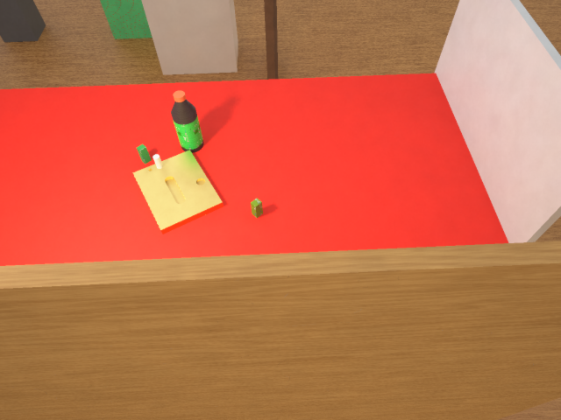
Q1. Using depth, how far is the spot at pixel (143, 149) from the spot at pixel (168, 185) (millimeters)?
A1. 125 millimeters

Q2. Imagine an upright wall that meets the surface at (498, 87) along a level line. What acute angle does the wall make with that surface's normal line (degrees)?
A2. 90 degrees

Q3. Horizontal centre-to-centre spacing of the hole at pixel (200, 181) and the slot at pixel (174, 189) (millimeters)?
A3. 70 millimeters

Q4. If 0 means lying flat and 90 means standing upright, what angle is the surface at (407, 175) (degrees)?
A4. 0 degrees

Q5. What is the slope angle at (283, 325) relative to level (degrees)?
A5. 90 degrees

